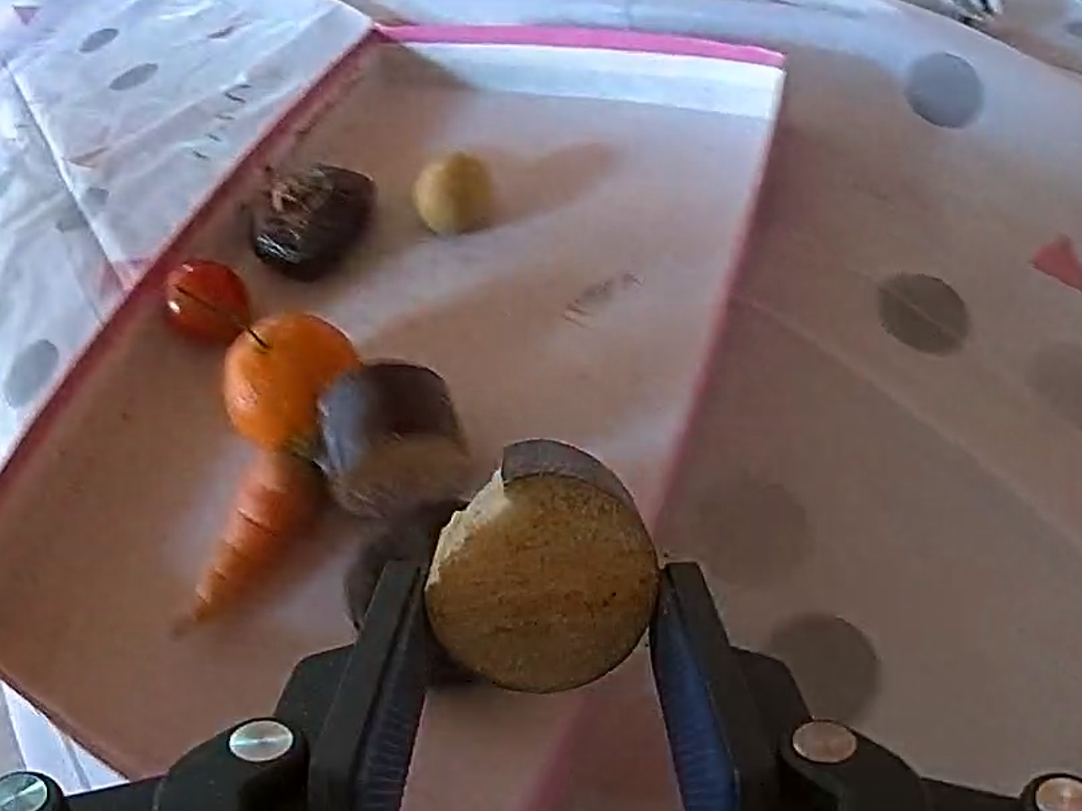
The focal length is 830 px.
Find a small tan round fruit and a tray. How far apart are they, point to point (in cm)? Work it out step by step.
Small tan round fruit: pixel (457, 201), depth: about 27.3 cm
Tray: pixel (575, 321), depth: about 25.3 cm
Gap in the image plane: about 5.7 cm
Depth gap = 27.3 - 25.3 = 2.0 cm
Distance = sqrt(gap in the image plane^2 + depth gap^2) = sqrt(5.7^2 + 2.0^2) = 6.0 cm
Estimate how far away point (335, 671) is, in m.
0.09
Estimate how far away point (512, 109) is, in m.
0.33
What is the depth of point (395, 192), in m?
0.31
